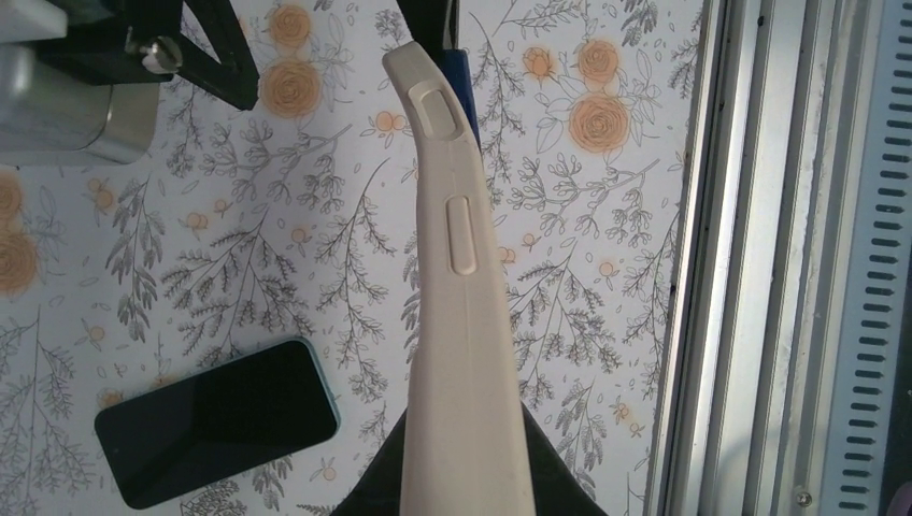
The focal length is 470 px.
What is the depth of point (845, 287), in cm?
30.4
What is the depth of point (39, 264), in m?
0.303
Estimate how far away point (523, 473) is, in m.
0.056
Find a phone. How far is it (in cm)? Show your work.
Pixel: (248, 413)
Edge pixels: (110, 464), (325, 383)
Apparent size = √((325 - 110)² + (464 - 383)²) = 230 px
Physical size ≈ 14.6 cm
Distance from the camera = focal length · physical size / apparent size = 470 · 14.6 / 230 = 29.8 cm
